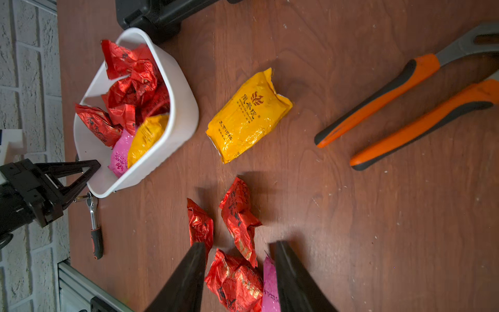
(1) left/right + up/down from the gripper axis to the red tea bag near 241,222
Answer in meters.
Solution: 0.001 m to the left, 0.056 m down
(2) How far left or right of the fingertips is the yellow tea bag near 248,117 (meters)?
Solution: 0.006 m to the right
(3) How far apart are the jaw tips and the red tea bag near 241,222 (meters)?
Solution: About 0.092 m
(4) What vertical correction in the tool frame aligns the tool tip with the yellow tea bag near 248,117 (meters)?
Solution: 0.033 m up
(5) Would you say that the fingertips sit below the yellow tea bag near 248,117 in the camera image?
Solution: Yes
